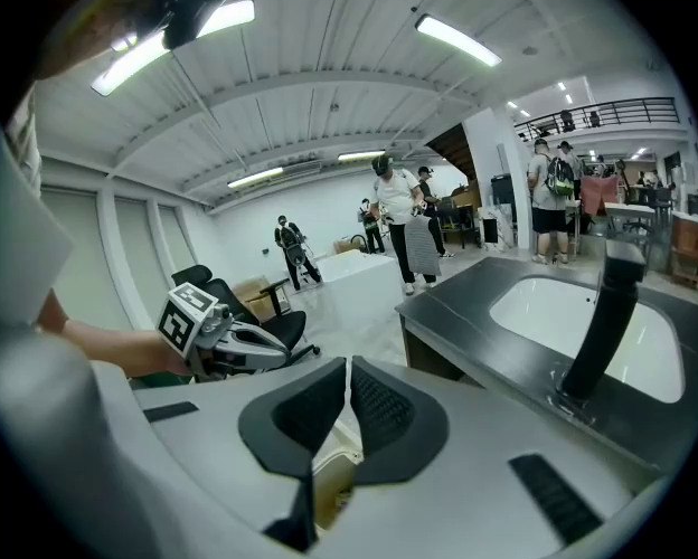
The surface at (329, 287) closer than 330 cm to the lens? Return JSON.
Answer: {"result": true}
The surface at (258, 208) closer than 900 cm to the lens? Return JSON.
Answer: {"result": true}
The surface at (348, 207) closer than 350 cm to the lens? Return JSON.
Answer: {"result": false}
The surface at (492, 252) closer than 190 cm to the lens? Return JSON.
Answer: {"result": false}
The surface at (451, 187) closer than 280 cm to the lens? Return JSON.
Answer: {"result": false}
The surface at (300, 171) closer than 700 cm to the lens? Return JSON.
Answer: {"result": true}
